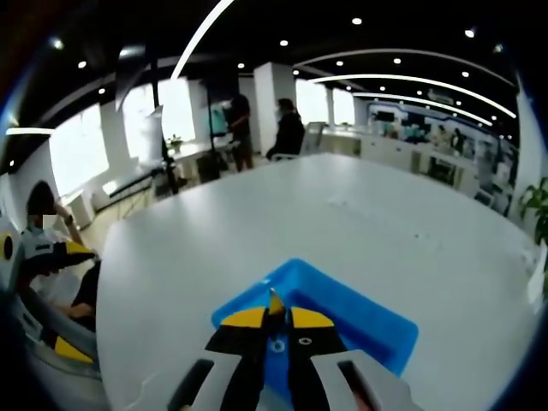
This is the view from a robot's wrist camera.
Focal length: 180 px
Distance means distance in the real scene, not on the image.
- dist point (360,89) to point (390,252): 610.4 cm.
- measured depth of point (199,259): 29.9 cm.
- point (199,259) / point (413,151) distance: 254.8 cm.
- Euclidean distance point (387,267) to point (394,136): 490.9 cm.
